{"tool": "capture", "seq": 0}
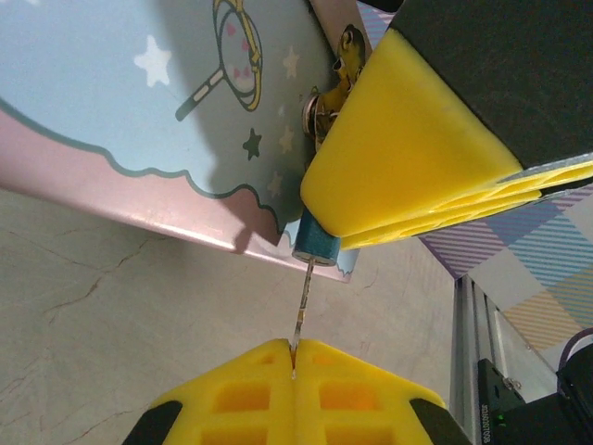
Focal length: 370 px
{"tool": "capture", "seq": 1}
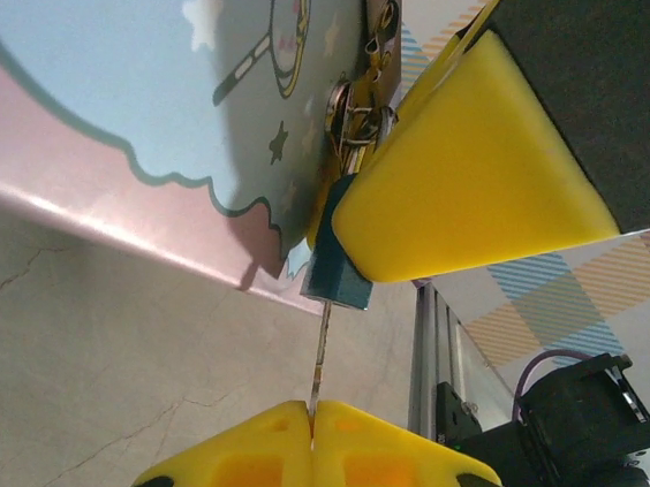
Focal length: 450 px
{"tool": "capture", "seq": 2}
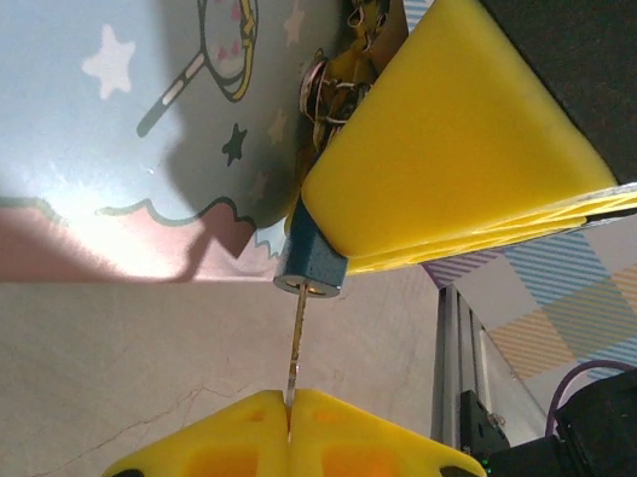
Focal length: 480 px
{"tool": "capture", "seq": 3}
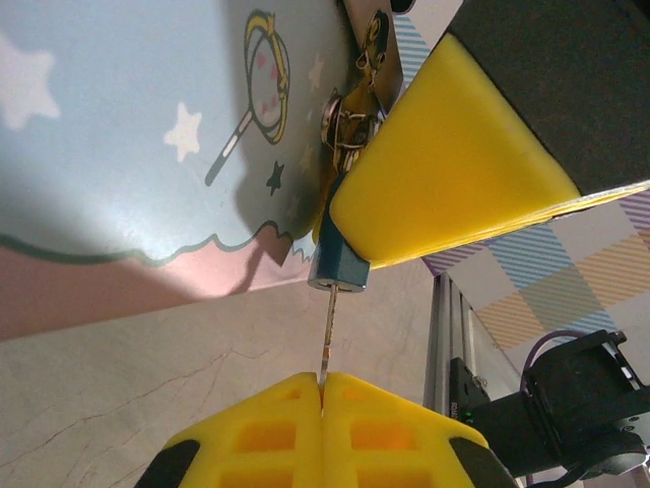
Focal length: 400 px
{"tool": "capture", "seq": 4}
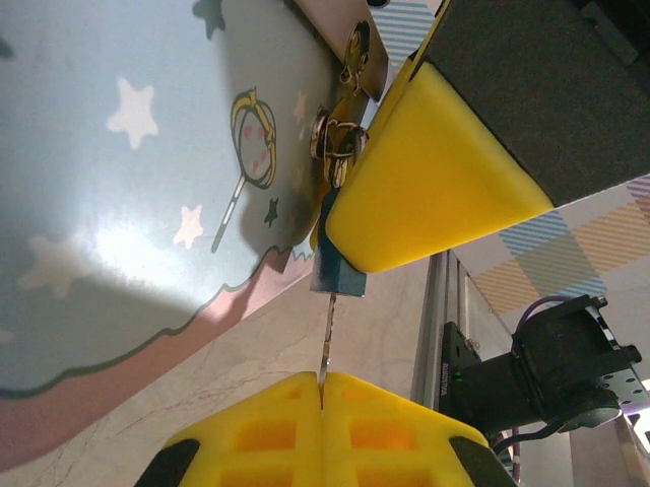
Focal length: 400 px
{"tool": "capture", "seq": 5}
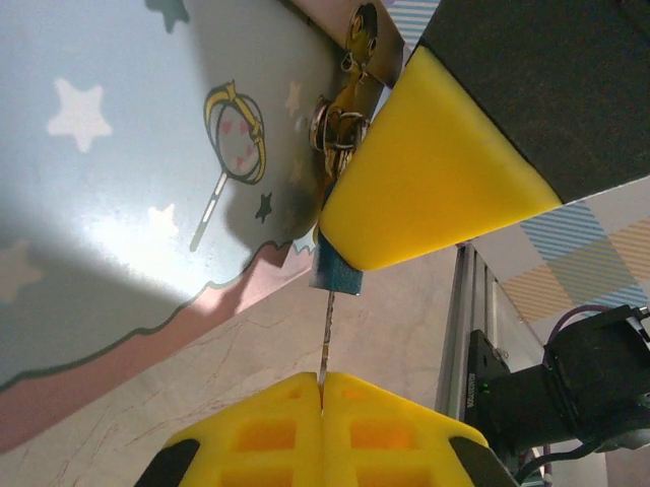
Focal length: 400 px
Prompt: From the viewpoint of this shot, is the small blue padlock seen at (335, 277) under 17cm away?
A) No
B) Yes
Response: B)

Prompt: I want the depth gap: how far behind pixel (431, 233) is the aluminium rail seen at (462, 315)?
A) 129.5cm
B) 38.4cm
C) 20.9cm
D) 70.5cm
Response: B)

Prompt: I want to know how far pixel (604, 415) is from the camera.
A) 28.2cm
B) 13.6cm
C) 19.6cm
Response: A)

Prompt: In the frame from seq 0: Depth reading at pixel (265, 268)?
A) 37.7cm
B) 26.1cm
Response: B)

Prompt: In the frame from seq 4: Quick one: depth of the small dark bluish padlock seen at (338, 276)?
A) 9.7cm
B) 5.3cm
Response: A)

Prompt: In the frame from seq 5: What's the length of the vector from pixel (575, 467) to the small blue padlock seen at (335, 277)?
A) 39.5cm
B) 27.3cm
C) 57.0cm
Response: C)

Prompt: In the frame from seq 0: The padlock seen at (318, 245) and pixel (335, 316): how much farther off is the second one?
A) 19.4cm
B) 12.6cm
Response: A)

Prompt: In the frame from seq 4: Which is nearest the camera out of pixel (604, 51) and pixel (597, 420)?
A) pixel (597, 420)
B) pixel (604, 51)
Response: B)

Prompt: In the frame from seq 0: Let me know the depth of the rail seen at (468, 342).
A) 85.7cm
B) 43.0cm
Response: B)

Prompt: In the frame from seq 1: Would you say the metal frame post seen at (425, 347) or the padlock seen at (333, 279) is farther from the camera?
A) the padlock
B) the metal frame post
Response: B)

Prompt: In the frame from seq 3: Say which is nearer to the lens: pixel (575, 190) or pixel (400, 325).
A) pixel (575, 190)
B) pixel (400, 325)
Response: A)

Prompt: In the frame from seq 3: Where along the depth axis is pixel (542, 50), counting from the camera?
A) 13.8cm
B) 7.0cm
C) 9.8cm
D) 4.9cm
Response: B)

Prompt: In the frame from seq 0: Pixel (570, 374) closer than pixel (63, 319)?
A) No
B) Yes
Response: A)

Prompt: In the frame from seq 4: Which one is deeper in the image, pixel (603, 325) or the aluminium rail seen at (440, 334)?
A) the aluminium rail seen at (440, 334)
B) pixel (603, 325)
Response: A)

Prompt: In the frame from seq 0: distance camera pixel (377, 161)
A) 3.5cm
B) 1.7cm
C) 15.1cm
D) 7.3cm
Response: D)

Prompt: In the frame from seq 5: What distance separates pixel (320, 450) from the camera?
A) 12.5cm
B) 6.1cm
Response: B)

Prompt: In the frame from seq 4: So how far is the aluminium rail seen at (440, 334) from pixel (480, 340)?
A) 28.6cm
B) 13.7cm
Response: B)

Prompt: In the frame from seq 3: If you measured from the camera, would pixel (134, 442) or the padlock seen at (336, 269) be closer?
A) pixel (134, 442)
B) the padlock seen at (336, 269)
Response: B)

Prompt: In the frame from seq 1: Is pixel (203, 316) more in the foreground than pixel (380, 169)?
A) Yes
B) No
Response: B)

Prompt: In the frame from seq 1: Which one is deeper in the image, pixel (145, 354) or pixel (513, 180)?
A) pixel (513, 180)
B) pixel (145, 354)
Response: B)

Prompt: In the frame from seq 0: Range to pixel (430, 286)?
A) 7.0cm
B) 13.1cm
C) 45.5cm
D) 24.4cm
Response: C)

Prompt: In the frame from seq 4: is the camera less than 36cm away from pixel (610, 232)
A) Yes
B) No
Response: B)

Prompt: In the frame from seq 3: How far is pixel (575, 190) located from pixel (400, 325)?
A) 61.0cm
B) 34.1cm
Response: B)

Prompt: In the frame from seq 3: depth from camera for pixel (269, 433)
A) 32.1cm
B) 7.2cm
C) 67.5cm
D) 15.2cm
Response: B)

